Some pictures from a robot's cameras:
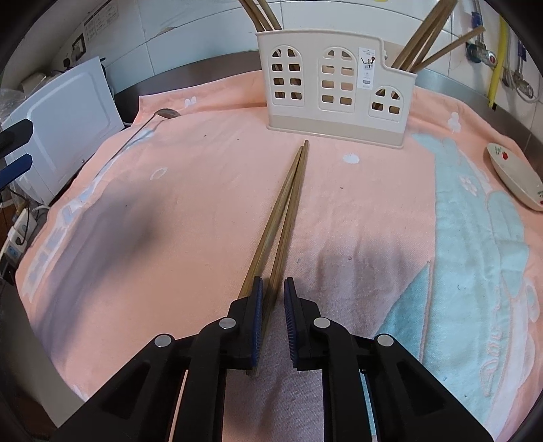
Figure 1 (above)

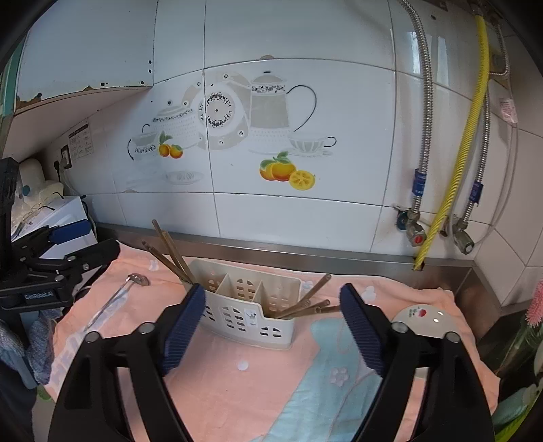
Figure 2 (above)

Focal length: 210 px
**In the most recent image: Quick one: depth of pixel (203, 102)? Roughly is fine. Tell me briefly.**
The depth at pixel (203, 102) is 313 millimetres.

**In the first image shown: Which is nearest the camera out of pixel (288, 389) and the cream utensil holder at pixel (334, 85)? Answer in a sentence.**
Of pixel (288, 389) and the cream utensil holder at pixel (334, 85), the camera is closer to pixel (288, 389).

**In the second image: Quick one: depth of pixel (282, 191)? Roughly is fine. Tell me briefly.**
The camera's distance to pixel (282, 191) comes out to 378 millimetres.

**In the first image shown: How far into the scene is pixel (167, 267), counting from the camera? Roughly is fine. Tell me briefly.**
The depth of pixel (167, 267) is 144 millimetres.

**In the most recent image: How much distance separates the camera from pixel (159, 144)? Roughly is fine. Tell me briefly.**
Pixel (159, 144) is at a depth of 372 millimetres.

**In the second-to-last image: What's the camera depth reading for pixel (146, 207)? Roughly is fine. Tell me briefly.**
Pixel (146, 207) has a depth from the camera of 191 millimetres.

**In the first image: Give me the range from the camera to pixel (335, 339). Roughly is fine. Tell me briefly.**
The range from the camera to pixel (335, 339) is 65 millimetres.

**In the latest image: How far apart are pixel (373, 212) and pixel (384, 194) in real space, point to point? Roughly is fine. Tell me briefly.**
Going straight from pixel (373, 212) to pixel (384, 194) covers 42 millimetres.

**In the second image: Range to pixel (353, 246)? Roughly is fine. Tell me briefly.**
The z-distance from the camera to pixel (353, 246) is 407 millimetres.

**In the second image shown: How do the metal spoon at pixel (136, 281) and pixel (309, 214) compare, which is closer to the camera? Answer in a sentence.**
Of the metal spoon at pixel (136, 281) and pixel (309, 214), the one in front from the camera's view is pixel (309, 214).

